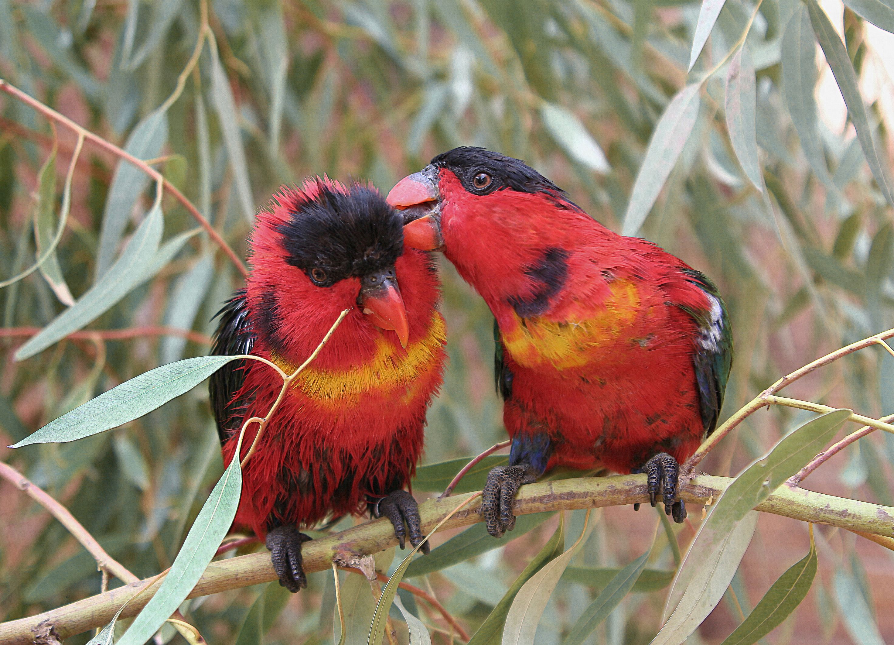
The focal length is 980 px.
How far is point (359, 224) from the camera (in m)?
0.317
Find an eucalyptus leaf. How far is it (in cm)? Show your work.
Pixel: (128, 401)
Edge pixels: (13, 447), (235, 356)
Size in the image = √((235 - 13)² + (447 - 356)²) = 240 px
True size ≈ 6.7 cm
Distance = focal length · true size / size in the image = 980 · 6.7 / 240 = 27.4 cm
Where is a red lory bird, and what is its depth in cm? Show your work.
Pixel: (349, 375)
Edge pixels: (303, 586), (342, 185)
Size in the image = √((342 - 303)² + (586 - 185)²) = 403 px
True size ≈ 13.8 cm
Distance = focal length · true size / size in the image = 980 · 13.8 / 403 = 33.6 cm
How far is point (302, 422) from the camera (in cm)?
33.8
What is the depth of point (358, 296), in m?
0.324
